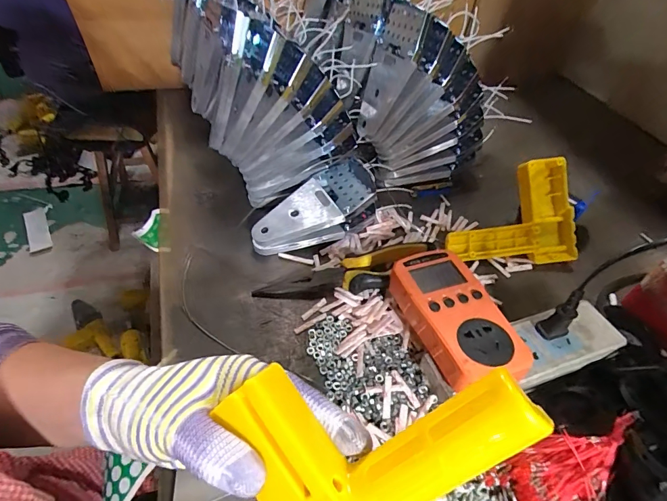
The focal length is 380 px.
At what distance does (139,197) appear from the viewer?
1.509 metres

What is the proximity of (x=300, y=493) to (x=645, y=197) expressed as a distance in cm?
57.7

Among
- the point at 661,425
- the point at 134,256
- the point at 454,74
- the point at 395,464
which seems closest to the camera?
the point at 395,464

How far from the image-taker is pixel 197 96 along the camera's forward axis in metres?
0.448

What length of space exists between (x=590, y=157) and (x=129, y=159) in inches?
56.04

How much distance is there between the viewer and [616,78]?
67.1 centimetres

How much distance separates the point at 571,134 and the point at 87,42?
28.57 inches

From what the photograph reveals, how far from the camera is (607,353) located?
13.24 inches

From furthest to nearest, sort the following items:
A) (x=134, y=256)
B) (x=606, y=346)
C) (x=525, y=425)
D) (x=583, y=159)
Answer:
1. (x=134, y=256)
2. (x=583, y=159)
3. (x=606, y=346)
4. (x=525, y=425)

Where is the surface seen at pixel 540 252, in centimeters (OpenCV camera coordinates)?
(23.9, 0.3, 44.2)

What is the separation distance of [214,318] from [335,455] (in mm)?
201

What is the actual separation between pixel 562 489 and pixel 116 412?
301 millimetres

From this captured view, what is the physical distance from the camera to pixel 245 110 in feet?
1.283

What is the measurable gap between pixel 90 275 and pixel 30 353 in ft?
3.790

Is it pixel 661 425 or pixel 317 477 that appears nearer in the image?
pixel 317 477

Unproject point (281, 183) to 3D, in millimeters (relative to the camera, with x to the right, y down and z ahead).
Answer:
(-62, -79, 450)

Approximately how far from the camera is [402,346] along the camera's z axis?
0.351m

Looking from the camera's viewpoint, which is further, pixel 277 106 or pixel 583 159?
pixel 583 159

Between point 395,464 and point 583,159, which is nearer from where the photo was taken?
point 395,464

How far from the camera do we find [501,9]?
0.687m

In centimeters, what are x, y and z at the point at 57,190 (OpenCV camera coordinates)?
(-104.4, -22.6, 144.8)

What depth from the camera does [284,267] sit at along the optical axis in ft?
1.331

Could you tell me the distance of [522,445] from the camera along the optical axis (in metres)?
0.163
